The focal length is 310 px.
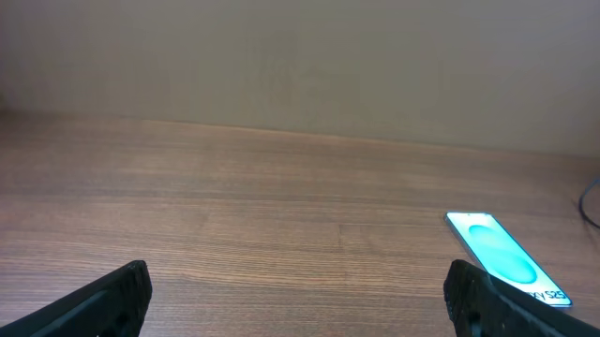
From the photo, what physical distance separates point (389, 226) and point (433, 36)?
374 millimetres

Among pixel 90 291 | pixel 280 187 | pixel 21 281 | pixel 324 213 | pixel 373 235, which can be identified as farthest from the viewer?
pixel 280 187

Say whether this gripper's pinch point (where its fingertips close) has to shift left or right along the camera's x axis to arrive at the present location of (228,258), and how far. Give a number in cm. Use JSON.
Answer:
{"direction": "left", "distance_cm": 7.7}

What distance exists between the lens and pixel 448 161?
586mm

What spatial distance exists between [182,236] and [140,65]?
1.291 ft

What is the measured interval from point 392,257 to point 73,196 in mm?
408

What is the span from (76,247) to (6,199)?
0.471ft

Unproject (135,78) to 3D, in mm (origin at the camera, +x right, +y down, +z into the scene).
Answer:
(-321, -177, 585)

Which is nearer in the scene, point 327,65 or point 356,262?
point 356,262

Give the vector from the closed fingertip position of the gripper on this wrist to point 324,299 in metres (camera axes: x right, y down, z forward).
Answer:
(0.024, 0.092, 0.198)

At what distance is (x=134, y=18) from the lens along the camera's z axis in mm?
532

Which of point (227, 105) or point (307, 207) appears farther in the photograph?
point (227, 105)

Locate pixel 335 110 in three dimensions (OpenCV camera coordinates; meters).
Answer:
(0.070, -0.120, 0.621)

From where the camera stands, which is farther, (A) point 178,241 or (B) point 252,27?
(B) point 252,27

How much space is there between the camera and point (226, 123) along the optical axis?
0.633 metres

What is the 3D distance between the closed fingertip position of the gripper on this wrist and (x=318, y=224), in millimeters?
296

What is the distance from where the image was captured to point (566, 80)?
59.5 centimetres

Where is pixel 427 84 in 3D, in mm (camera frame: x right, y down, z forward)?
(249, -167, 597)

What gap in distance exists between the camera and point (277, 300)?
286mm

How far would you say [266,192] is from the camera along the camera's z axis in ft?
1.436

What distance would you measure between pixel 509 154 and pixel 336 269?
0.535m

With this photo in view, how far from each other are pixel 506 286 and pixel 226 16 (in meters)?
0.576

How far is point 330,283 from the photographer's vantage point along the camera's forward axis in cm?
31.0

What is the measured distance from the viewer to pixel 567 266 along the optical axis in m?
0.364

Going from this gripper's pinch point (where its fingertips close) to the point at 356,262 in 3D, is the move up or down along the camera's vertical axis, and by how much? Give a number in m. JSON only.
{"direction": "down", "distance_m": 0.070}

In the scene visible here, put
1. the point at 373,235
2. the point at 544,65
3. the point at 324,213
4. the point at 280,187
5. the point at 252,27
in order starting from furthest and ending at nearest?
1. the point at 544,65
2. the point at 252,27
3. the point at 280,187
4. the point at 324,213
5. the point at 373,235

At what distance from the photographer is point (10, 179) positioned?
406mm
